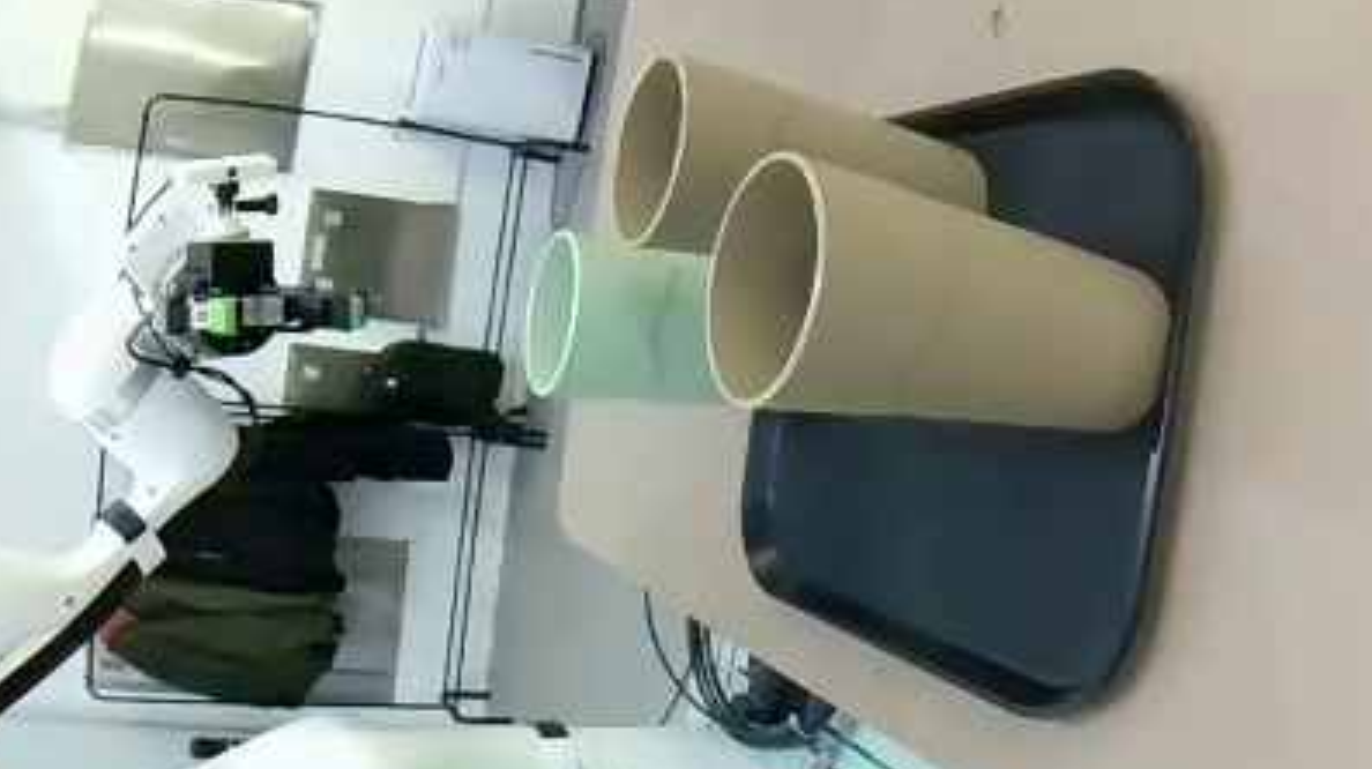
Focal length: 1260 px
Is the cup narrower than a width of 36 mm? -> No.
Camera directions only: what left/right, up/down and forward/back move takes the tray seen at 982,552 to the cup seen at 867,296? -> Left: 74 mm, up: 76 mm and back: 170 mm.
